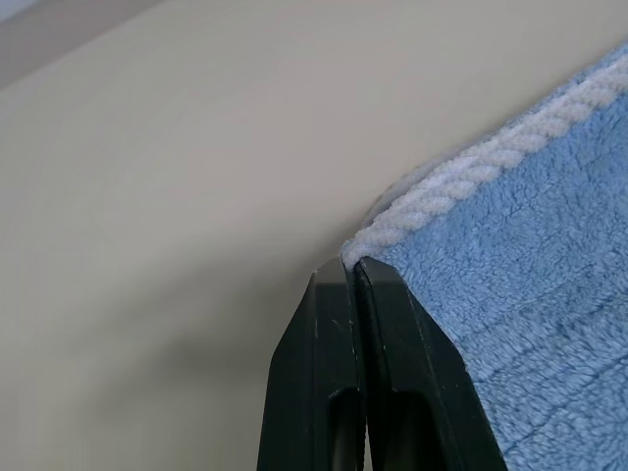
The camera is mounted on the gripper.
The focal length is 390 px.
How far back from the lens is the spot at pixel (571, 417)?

3.5 inches

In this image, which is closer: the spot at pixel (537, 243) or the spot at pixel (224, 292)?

The spot at pixel (537, 243)

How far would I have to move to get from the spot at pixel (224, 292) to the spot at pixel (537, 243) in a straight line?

4.4 inches

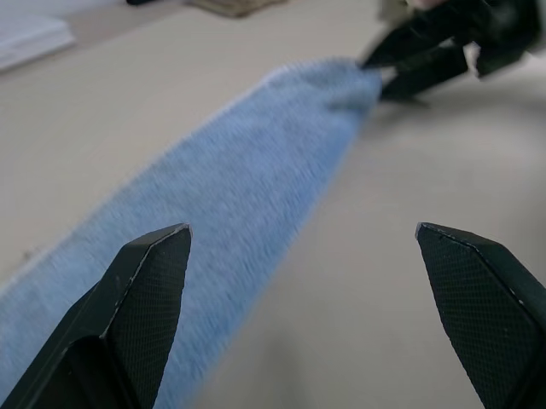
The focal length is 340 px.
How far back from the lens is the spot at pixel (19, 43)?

16.1 inches

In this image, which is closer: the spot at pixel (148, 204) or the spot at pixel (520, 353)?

The spot at pixel (520, 353)

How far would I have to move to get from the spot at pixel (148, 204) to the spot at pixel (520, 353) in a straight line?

7.1 inches

